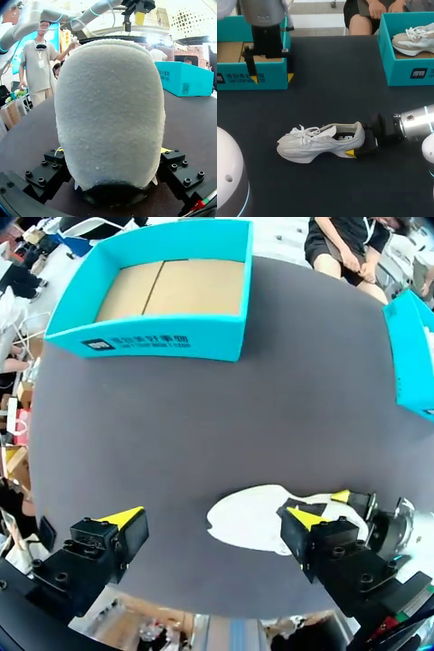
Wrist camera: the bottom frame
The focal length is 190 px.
Operator: Camera distance of the shoe seen at x=249, y=520 in metres?
Robot: 0.272
Operator: Out of the surface at x=148, y=289 and the surface at x=357, y=502, which one is the farther away?
Robot: surface at x=148, y=289
Operator: camera to the surface at x=212, y=462 distance pls
Measure in metres.
Robot: 0.342
